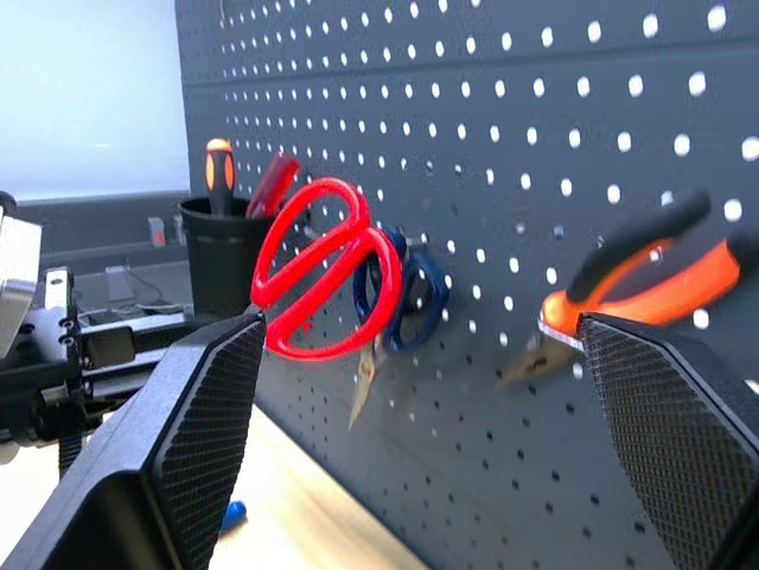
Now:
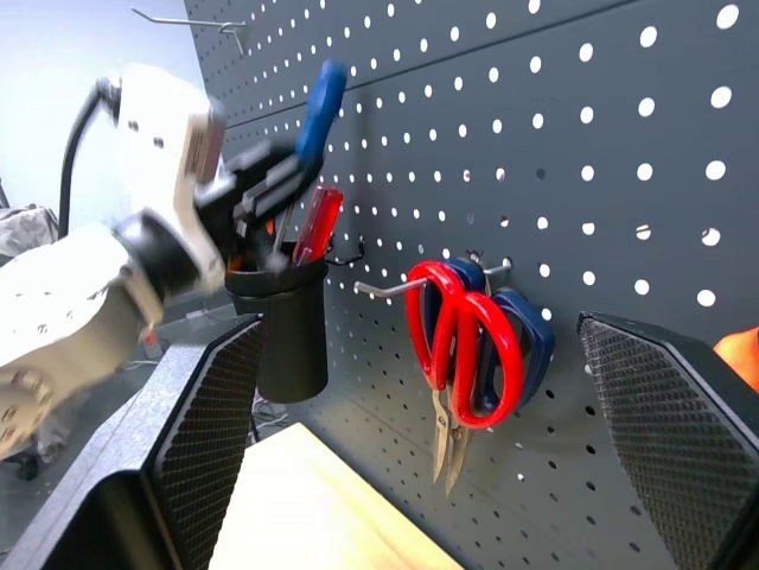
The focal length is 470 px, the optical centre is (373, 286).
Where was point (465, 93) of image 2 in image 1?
[414, 100]
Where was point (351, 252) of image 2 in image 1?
[298, 217]
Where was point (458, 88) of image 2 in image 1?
[409, 95]
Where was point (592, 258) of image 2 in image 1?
[489, 242]
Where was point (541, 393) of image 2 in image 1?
[435, 344]
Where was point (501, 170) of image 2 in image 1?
[430, 162]
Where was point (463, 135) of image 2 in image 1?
[406, 133]
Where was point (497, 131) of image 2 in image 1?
[433, 134]
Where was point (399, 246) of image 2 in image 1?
[341, 216]
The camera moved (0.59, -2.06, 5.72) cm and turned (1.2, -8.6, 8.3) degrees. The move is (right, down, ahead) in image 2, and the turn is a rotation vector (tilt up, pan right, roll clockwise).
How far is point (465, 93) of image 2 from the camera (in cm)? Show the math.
Same point in image 1: (414, 100)
Lens distortion: small
Without the rotation = (414, 100) rotated by (-1.2, 8.6, -8.3) degrees = (458, 98)
Disparity in x = 458 - 465 = -7 px, too small to triangulate
Estimated depth ~ 22.3 cm
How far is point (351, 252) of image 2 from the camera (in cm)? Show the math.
Same point in image 1: (298, 217)
Lens distortion: small
Without the rotation = (298, 217) rotated by (-1.2, 8.6, -8.3) degrees = (361, 234)
Disparity in y = 234 - 252 = -18 px
Pixels from centre = 234 - 286 = -52 px
Depth = (focal length * move down - pixels from centre * move ahead) / disparity = (470 * (-2.06) - (-52) * 5.72) / (-18) = (-968.2 - (-297.44)) / (-18) = -670.76 / (-18) = 37.3 cm
